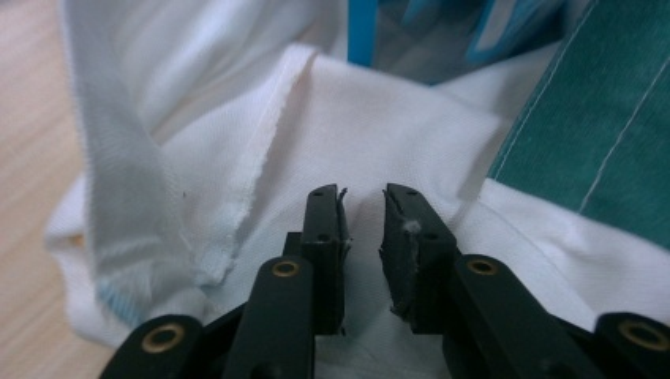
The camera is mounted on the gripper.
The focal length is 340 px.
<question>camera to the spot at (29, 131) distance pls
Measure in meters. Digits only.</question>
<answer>0.146</answer>
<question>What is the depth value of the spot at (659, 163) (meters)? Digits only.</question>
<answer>0.122</answer>
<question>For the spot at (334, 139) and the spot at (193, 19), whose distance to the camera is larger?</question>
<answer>spot at (193, 19)</answer>
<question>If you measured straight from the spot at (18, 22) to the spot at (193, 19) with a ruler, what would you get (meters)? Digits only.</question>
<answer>0.097</answer>
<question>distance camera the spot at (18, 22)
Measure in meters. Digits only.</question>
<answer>0.175</answer>
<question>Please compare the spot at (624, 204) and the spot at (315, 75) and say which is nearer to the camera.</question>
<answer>spot at (624, 204)</answer>
